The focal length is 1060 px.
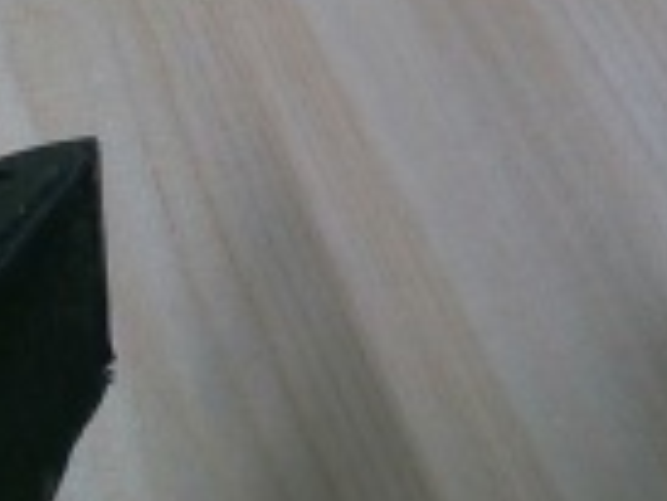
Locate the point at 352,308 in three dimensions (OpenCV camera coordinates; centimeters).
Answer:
(0.3, 0.7, 13.7)

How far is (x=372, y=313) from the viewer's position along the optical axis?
136 millimetres

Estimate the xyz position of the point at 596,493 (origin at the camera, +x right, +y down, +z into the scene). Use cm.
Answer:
(3.2, 2.9, 13.0)

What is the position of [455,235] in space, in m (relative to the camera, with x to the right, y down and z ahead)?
(0.016, -0.002, 0.138)

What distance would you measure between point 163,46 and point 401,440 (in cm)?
6.2

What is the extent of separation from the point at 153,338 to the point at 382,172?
0.119 ft

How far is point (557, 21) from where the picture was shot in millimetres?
144

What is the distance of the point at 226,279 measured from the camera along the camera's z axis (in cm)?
13.9

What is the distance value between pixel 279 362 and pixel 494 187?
0.036m

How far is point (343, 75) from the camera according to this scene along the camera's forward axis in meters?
0.144

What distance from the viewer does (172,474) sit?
133 millimetres

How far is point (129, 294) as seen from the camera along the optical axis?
0.139 m

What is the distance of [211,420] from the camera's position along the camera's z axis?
135mm

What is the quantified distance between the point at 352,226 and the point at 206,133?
24 millimetres

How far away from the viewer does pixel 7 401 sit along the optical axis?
7.8 centimetres

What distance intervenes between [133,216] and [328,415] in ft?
0.120

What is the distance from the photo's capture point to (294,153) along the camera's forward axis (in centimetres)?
14.2

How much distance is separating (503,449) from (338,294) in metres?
0.028
